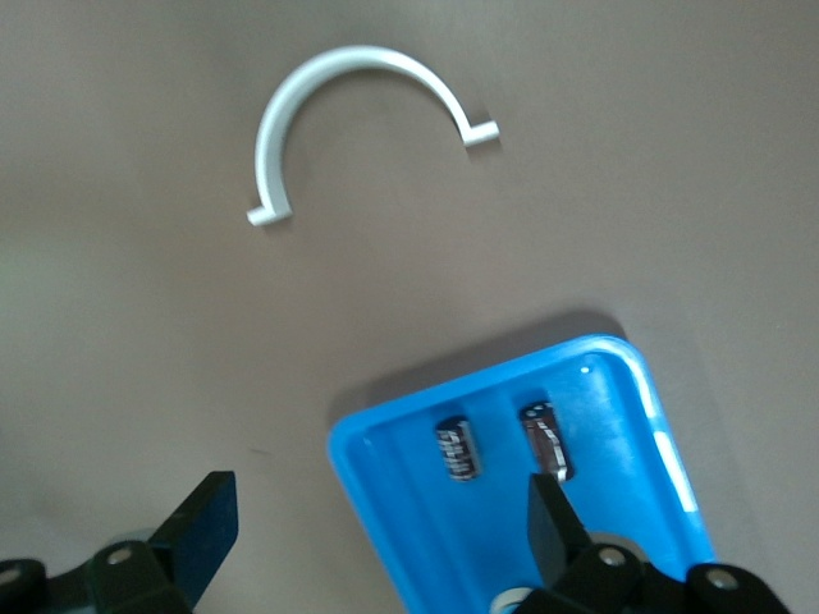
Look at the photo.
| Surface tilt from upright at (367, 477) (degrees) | 25 deg |
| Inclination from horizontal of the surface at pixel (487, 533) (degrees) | 1 deg |
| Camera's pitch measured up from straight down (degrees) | 18 deg |
